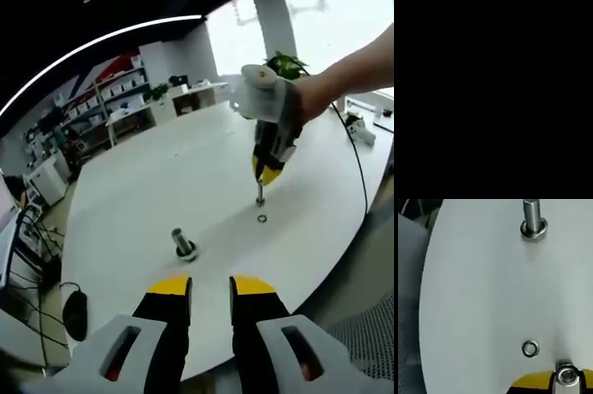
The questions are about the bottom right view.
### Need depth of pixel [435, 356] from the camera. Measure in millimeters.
Somewhere near 217 millimeters.

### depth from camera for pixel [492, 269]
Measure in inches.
The camera is 8.9 inches from pixel [492, 269].

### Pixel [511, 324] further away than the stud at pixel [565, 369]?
yes

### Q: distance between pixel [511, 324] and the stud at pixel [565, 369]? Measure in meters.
Straight line: 0.093 meters.

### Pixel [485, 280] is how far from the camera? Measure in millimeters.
Close to 224 millimeters.

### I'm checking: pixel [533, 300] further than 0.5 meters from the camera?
no

